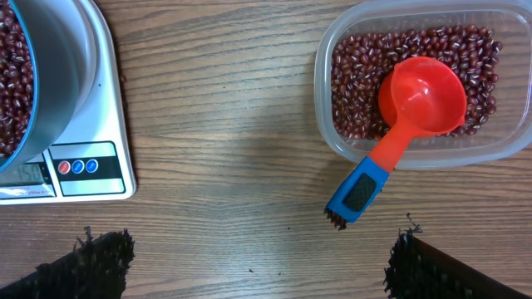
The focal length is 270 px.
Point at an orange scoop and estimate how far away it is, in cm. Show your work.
Pixel: (421, 94)
Edges: (387, 77), (427, 137)
Size in the image = √((427 - 387)² + (137 - 77)²) = 72 px
True size ≈ 5.4 cm
Depth = focal length · true size / size in the image = 270 · 5.4 / 72 = 20.2 cm
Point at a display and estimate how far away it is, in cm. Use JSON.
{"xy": [27, 174], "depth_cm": 26.7}
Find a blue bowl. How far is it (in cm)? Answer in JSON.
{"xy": [56, 77], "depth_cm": 18.2}
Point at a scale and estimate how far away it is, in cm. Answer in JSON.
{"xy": [80, 171], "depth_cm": 26.5}
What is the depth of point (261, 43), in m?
0.26
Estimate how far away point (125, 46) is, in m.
0.26
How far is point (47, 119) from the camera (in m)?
0.18
